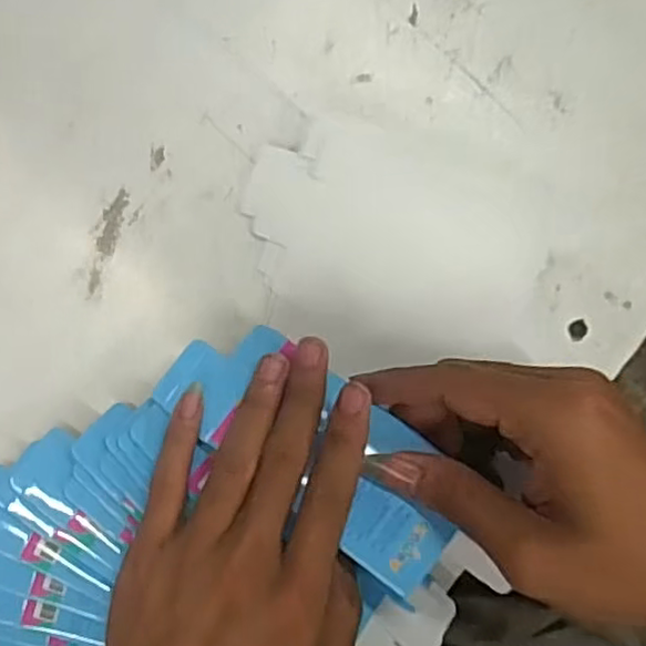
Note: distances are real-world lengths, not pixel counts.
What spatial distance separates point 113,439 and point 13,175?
136 millimetres

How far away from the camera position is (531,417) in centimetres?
26.6

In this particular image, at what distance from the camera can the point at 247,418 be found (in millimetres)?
291

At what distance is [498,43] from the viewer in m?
0.357

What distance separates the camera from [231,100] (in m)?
0.338

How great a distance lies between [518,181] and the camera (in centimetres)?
35.6

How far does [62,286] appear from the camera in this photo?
0.325m

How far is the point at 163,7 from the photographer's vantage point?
1.090ft

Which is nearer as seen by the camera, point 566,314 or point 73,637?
point 73,637

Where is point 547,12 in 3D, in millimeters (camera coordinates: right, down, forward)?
(100, -144, 361)

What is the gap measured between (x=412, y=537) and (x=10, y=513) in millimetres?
173

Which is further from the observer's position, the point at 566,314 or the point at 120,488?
the point at 566,314

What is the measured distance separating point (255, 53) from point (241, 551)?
22.7 centimetres

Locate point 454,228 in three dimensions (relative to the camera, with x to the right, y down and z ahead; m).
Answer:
(0.057, -0.043, 0.349)

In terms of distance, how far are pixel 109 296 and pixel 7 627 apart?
158 millimetres

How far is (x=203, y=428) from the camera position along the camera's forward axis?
0.991 feet

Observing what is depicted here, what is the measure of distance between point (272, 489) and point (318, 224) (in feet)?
0.418

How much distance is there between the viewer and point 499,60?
0.356 meters

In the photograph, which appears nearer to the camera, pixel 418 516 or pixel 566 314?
pixel 418 516

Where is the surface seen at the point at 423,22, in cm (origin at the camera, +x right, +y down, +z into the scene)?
(4.3, -14.0, 35.1)

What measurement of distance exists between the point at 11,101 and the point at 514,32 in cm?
23.8
